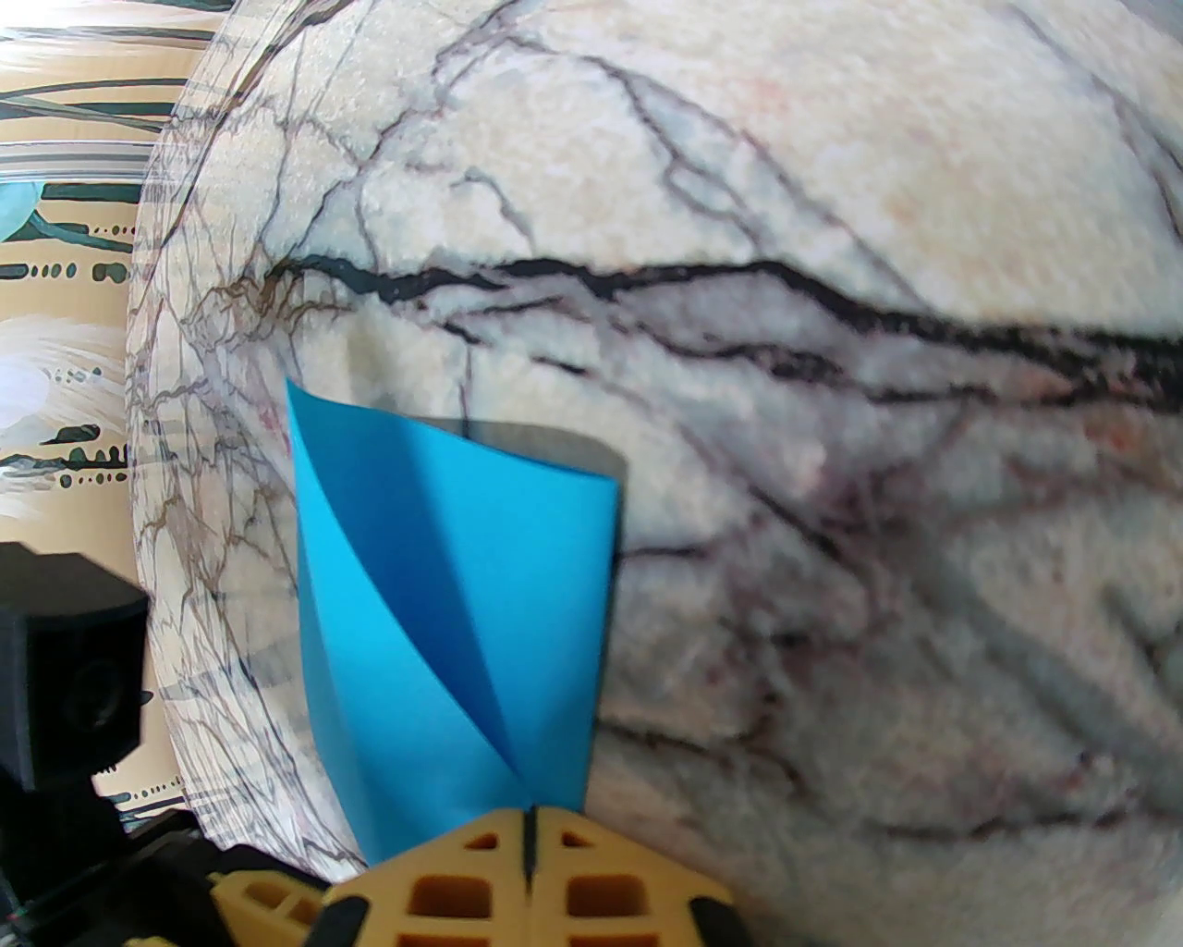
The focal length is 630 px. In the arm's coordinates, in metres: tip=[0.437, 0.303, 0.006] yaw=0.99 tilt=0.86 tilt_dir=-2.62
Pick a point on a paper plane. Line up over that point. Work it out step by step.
Paper plane: at (453, 601)
Spot straight below the gripper: (550, 787)
Error right in the picture ≈ -0.018 m
Error up in the picture ≈ 0.029 m
Picture right, in the arm's axes = (cos(yaw), sin(yaw)) = (cos(0.99), sin(0.99)) = (0.549, 0.836)
Picture up, in the arm's axes = (-sin(yaw), cos(yaw)) = (-0.836, 0.549)
Move = error right × picture right + error up × picture up = -0.018 × (0.549, 0.836) + 0.029 × (-0.836, 0.549) = (-0.034, 0.001) m
New position = tip + move = (0.437, 0.303) + (-0.034, 0.001) = (0.403, 0.304) m
Distance to move = √((-0.034)² + 0.001²) = 0.034 m
Lined up before the move (within 0.02 m)? 0.034 ≥ 0.02, so no
